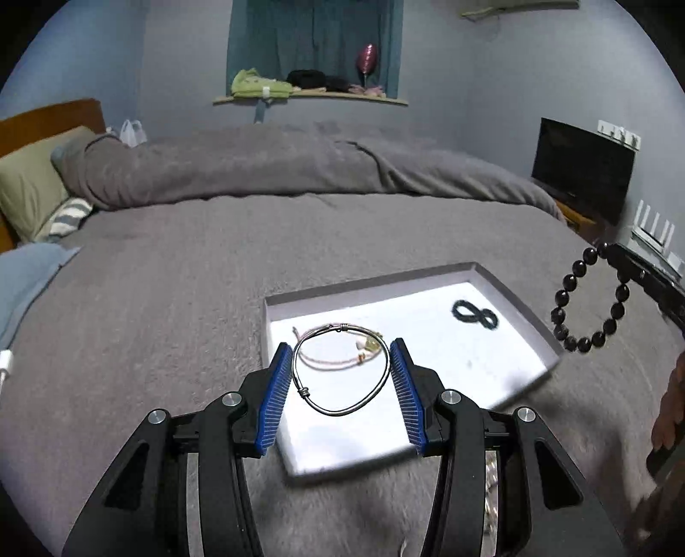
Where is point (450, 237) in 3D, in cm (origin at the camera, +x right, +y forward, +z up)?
(21.3, 48.6, 9.0)

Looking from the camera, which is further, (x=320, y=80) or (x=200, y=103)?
(x=320, y=80)

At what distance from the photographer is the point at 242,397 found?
0.245 ft

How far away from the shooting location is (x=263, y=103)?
5.433ft

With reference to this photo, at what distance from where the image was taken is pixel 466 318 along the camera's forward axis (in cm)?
29.8

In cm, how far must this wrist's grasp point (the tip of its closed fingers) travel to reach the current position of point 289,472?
9.2

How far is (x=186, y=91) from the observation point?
4.615 feet

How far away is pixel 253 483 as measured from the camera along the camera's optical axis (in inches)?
5.81

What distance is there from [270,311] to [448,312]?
21.5 cm

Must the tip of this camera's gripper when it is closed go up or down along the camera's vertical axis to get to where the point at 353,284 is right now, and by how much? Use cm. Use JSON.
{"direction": "up", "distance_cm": 3.3}

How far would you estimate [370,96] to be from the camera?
6.032ft

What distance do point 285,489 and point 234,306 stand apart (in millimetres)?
221

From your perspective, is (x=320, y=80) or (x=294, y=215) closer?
(x=294, y=215)

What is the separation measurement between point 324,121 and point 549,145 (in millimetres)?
1392

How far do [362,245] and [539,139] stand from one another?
1691 millimetres

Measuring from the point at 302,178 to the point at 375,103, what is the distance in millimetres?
1789

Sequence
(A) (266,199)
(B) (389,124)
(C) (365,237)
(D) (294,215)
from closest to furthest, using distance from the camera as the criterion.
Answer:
1. (C) (365,237)
2. (D) (294,215)
3. (A) (266,199)
4. (B) (389,124)

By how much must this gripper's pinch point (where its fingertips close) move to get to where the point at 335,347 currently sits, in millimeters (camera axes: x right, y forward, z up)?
(-7, 137, -32)

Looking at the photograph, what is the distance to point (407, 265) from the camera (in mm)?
395

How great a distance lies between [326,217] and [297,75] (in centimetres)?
200.5

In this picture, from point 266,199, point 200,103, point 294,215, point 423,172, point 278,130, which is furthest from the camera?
point 200,103

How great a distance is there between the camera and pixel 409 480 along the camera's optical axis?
0.505 feet

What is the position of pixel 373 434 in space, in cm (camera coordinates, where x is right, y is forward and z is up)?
(2.6, 19.1, -12.5)

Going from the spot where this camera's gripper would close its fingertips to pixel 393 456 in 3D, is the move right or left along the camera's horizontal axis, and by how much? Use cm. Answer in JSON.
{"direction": "right", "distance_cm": 3.7}

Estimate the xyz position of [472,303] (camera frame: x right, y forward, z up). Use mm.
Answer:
(173, 323, -27)

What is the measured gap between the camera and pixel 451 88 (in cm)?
179.6

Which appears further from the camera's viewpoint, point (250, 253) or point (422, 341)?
point (250, 253)
